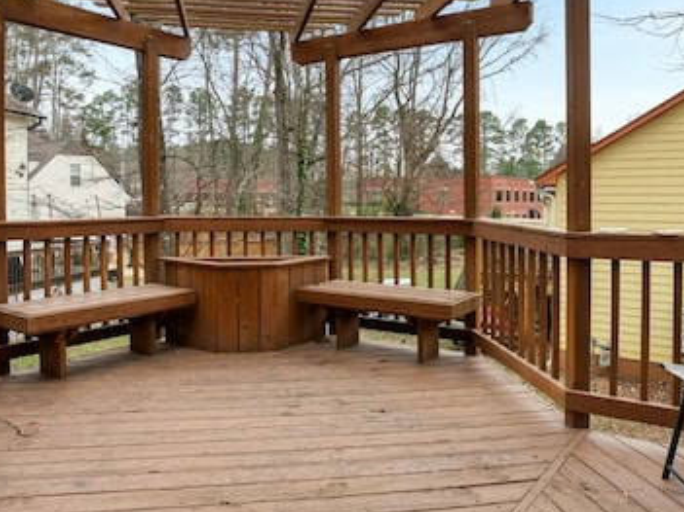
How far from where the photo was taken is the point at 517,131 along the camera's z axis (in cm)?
1305

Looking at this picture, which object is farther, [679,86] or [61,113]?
[61,113]

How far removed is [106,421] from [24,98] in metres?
10.2

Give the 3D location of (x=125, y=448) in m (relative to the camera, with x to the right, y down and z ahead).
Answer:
(-0.95, 0.84, 2.69)

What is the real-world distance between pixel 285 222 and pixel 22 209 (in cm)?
997

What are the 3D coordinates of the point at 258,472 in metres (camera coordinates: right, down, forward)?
(-0.33, 0.86, 2.44)

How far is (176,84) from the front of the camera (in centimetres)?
1027

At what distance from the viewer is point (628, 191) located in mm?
8258

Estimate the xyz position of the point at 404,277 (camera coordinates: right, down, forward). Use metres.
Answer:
(1.03, 0.33, 9.78)

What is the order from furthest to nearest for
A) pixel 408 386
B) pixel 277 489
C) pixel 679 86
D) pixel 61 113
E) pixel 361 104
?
1. pixel 61 113
2. pixel 361 104
3. pixel 679 86
4. pixel 408 386
5. pixel 277 489

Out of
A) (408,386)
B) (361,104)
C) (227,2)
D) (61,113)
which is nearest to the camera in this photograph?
(408,386)

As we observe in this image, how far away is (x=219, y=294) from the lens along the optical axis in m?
4.39

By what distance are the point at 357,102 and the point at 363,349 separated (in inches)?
248

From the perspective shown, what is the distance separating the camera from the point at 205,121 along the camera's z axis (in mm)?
10482

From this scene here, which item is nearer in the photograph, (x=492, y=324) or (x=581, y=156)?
(x=581, y=156)

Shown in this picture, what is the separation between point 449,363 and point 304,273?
127cm

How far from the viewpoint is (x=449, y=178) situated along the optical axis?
412 inches

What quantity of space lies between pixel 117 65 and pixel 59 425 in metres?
8.97

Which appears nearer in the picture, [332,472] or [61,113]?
[332,472]

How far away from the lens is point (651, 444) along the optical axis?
2.74 metres

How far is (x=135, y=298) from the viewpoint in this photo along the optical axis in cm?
403

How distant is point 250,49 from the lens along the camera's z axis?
979 cm

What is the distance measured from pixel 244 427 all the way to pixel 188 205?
8754 millimetres
